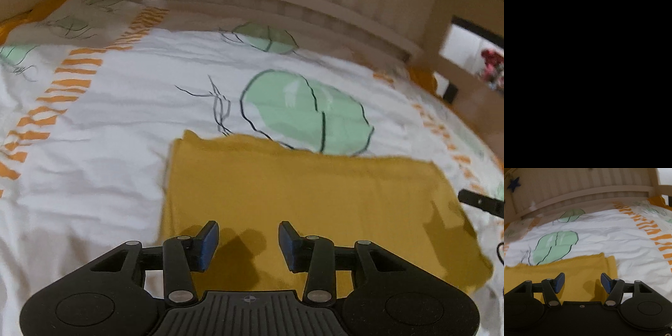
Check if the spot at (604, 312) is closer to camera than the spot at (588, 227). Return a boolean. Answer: true
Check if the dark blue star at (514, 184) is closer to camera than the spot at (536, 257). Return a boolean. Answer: false
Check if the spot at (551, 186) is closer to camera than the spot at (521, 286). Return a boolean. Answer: false
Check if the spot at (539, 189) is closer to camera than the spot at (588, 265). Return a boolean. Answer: false
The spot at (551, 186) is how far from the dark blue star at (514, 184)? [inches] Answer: 23.4 inches
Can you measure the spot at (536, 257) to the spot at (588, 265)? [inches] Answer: 9.0 inches
